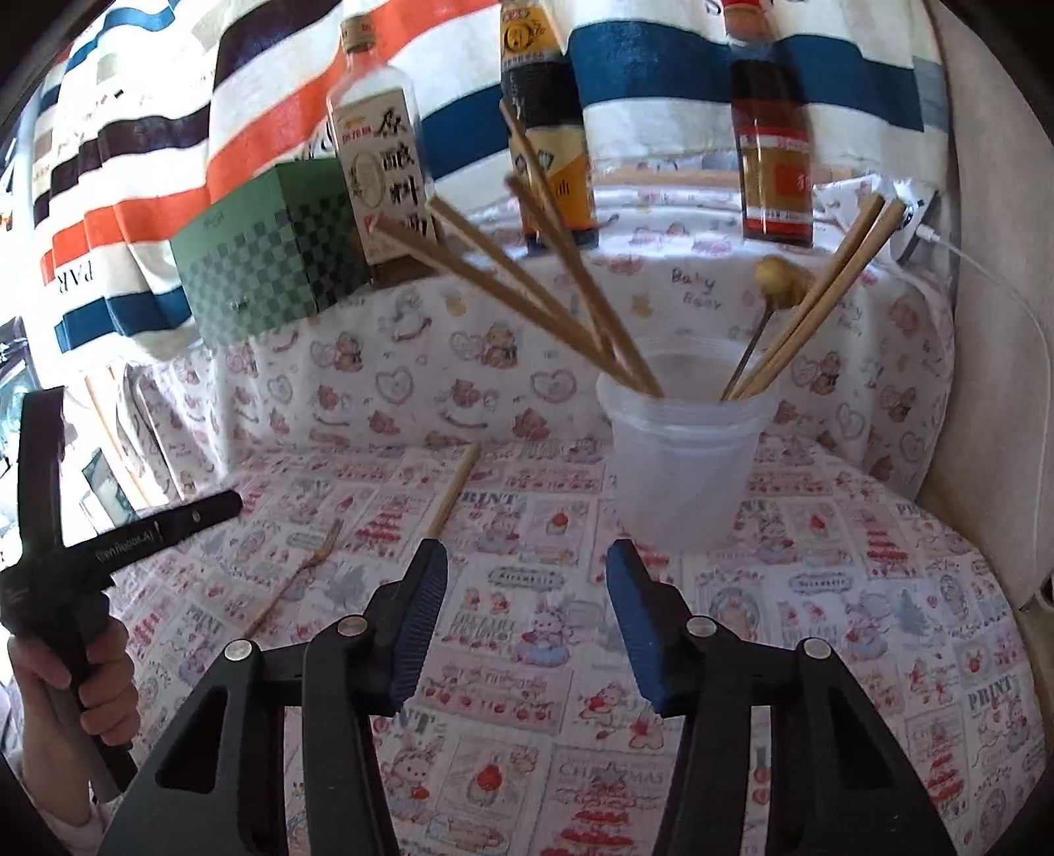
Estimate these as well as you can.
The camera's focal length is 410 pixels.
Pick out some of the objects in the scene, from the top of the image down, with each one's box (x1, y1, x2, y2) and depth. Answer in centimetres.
clear glass bottle: [327, 14, 437, 288]; 20.7 cm
green checkered box: [171, 159, 370, 346]; 24.2 cm
wooden stick: [428, 197, 580, 326]; 14.9 cm
translucent plastic bucket: [597, 336, 779, 552]; 17.8 cm
wooden stick: [424, 442, 482, 539]; 33.6 cm

